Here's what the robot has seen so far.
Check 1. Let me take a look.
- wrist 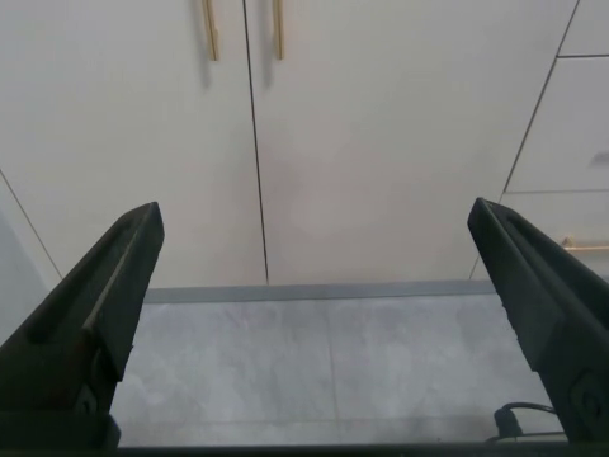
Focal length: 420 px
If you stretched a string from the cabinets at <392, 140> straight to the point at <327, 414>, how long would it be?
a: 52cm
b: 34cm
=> a: 52cm
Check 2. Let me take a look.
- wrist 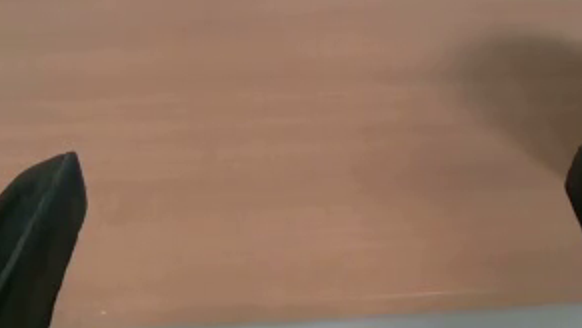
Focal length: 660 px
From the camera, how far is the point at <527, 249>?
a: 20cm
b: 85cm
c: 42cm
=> c: 42cm
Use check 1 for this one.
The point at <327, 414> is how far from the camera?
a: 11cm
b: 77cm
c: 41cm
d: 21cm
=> b: 77cm
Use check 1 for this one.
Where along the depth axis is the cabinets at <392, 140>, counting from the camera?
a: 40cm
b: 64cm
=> b: 64cm
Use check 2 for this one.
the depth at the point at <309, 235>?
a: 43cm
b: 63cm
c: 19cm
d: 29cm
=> a: 43cm
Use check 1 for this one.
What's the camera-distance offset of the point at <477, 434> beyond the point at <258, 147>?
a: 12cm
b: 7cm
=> a: 12cm
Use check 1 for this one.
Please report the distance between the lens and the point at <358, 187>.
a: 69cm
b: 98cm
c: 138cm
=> a: 69cm
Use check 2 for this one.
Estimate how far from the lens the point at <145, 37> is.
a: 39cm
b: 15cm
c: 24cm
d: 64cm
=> d: 64cm
